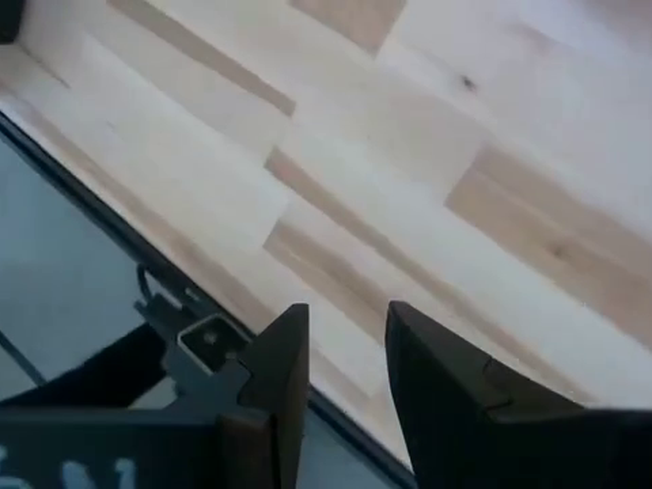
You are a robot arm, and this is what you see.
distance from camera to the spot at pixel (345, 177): 265 millimeters
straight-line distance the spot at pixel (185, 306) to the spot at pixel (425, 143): 191 millimeters
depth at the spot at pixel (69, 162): 356 millimeters
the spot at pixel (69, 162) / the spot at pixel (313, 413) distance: 284 millimeters
